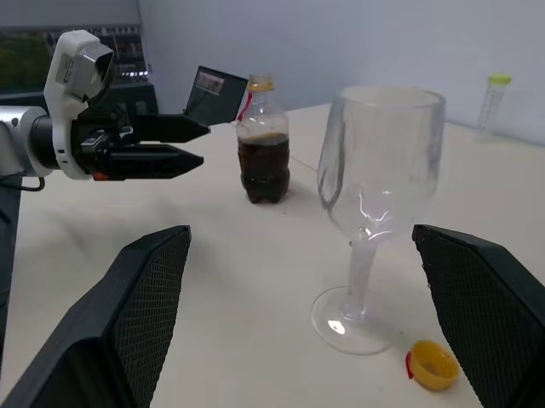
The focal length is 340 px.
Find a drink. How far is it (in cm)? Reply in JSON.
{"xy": [264, 155], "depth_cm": 38.3}
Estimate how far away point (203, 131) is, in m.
0.332
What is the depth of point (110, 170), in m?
0.271
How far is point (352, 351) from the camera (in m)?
0.237
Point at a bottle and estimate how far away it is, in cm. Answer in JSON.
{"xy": [261, 127], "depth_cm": 37.2}
